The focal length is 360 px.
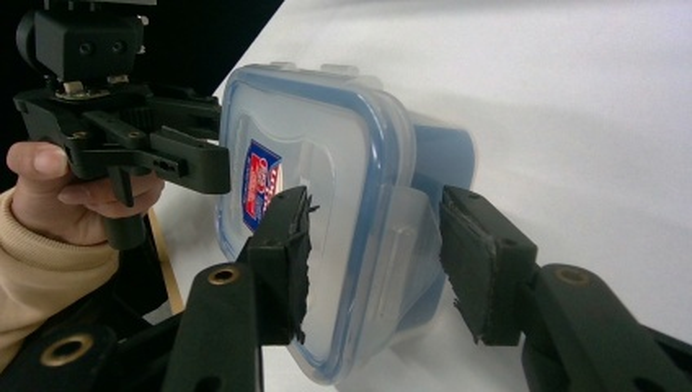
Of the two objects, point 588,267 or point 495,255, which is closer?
point 495,255

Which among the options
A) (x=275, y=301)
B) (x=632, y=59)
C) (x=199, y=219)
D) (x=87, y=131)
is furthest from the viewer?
(x=199, y=219)

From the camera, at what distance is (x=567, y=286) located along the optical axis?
6.4 cm

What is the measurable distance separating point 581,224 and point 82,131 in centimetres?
22.8

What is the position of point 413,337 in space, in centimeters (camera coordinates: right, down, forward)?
(2.5, 5.3, 13.2)

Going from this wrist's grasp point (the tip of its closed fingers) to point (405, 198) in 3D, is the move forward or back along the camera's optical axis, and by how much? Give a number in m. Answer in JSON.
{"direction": "back", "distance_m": 0.022}

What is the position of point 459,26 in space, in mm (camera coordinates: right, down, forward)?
(68, -101, 210)

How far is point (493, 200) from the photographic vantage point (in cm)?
14.5

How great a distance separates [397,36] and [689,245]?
0.203m

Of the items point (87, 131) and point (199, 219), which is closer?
point (87, 131)

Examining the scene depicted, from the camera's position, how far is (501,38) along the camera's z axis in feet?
0.606

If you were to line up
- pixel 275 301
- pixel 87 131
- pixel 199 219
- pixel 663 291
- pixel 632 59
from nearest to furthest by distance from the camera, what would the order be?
1. pixel 275 301
2. pixel 663 291
3. pixel 632 59
4. pixel 87 131
5. pixel 199 219

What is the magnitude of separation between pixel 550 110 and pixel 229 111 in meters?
0.156

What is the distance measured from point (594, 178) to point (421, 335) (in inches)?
3.27

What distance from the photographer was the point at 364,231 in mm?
87

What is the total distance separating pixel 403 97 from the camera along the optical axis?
0.212m

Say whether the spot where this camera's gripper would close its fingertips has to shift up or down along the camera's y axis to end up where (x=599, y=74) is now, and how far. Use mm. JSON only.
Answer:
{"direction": "up", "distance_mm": 55}

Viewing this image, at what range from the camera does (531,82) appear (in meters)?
0.160

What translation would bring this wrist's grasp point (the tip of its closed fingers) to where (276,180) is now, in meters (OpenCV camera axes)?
(-0.038, -0.013, 0.036)

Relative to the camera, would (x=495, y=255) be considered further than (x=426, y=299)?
No

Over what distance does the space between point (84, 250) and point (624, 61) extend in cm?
34.9

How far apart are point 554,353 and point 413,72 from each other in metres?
0.187

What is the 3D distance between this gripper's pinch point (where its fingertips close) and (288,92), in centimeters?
5.7

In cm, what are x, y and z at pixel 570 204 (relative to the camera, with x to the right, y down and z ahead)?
(8.0, 0.3, 12.6)

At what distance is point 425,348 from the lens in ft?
0.429

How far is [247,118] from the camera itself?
0.175 m

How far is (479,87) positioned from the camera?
179 mm
